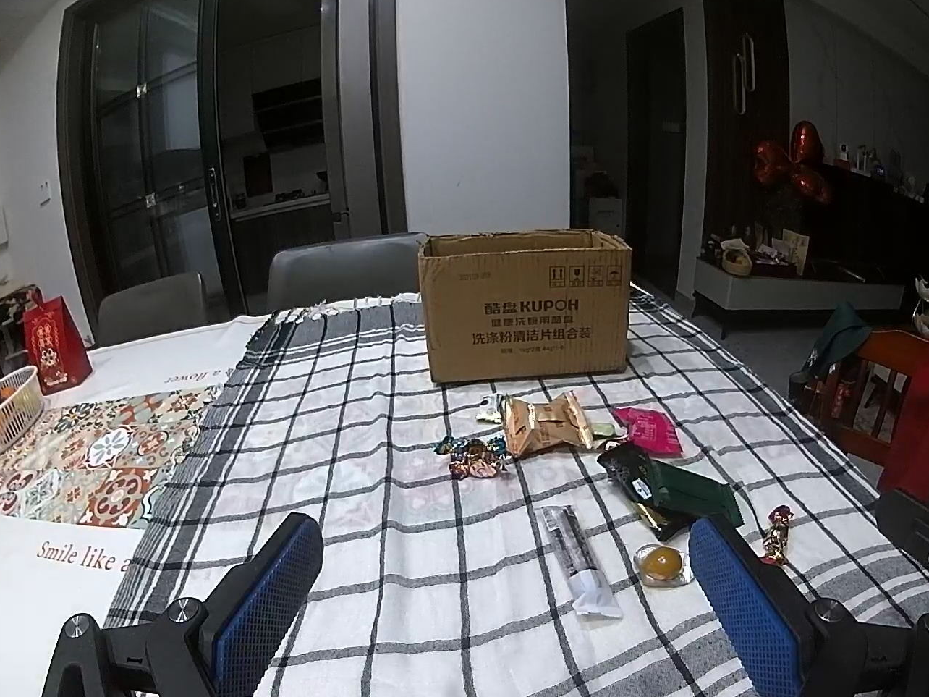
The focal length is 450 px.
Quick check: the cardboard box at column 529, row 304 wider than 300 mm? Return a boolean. false
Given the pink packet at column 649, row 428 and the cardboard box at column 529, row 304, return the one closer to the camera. the pink packet
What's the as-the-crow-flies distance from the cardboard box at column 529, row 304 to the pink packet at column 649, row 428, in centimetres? 18.7 cm
